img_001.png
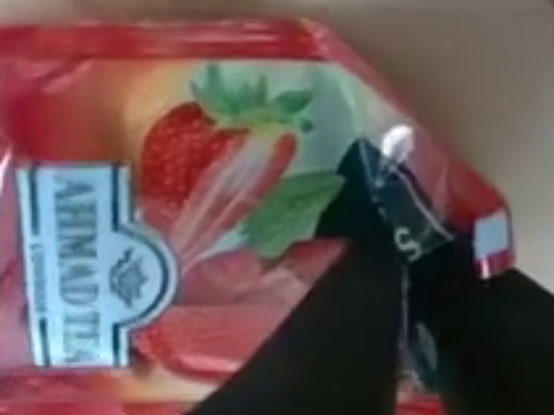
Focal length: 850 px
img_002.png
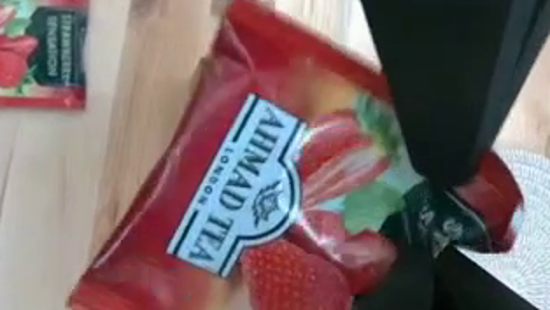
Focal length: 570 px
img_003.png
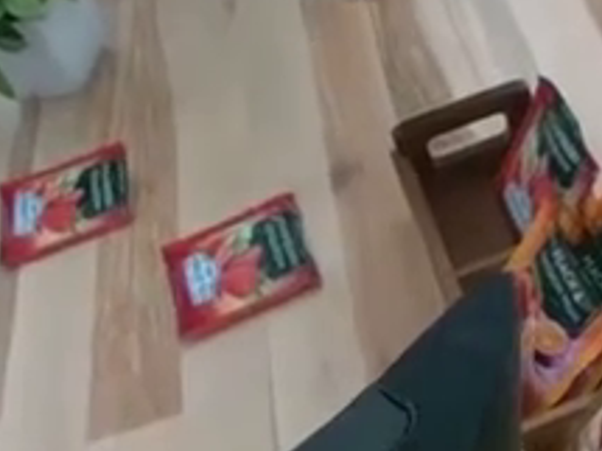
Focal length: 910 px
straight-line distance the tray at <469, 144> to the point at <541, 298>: 111 millimetres
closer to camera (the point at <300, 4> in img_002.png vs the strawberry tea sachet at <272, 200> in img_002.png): the strawberry tea sachet at <272, 200> in img_002.png
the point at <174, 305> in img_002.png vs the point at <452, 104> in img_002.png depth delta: 22 millimetres
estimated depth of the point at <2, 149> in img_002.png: 321 millimetres
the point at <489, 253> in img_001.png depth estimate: 97 millimetres
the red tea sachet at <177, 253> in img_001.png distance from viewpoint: 106 millimetres
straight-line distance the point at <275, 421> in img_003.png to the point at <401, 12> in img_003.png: 281 millimetres
